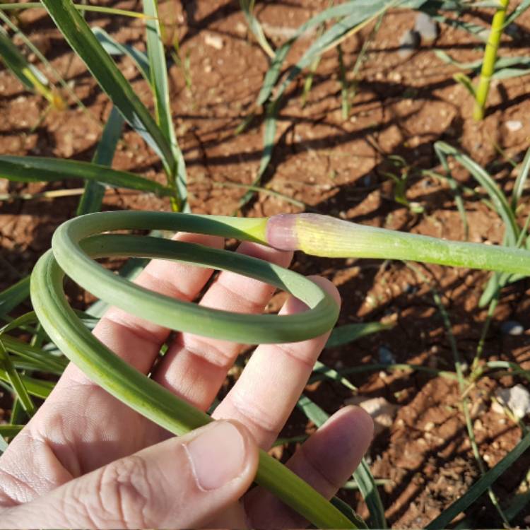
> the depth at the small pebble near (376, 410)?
36.2 centimeters
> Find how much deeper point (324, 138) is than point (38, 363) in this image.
11.7 centimeters
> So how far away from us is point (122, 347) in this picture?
32.4 centimeters
